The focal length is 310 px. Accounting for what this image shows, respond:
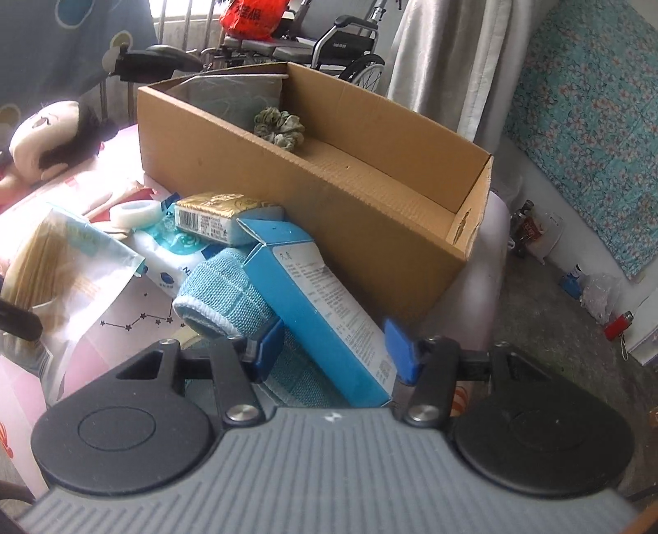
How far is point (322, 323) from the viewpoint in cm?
16.6

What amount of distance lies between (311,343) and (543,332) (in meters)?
1.30

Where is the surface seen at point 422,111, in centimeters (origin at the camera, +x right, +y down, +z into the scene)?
(26.5, -41.6, 81.4)

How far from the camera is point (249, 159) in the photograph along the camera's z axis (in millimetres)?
234

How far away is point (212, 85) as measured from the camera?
350mm

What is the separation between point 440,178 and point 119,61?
1.00m

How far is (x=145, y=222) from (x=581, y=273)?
1.89 m

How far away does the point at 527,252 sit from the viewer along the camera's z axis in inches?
55.60

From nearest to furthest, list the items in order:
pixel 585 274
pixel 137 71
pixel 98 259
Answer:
1. pixel 98 259
2. pixel 137 71
3. pixel 585 274

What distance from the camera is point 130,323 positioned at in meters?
0.22

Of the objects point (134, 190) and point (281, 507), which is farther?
point (134, 190)

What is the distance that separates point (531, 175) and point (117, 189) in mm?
1630

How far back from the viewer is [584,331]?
1.12m

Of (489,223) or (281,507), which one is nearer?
(281,507)

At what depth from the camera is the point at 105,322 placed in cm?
21.0

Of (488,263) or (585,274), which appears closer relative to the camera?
(488,263)

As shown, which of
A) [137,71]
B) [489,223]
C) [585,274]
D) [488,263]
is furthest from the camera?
[585,274]

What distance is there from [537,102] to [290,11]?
4.301ft

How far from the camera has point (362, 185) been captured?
1.476ft

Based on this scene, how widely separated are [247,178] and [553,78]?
1.50 meters

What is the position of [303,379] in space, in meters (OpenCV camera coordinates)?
(-0.017, 0.075, 0.169)

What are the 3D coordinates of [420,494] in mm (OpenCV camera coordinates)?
(14, 38, 36)

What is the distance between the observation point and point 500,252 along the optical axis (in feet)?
1.48
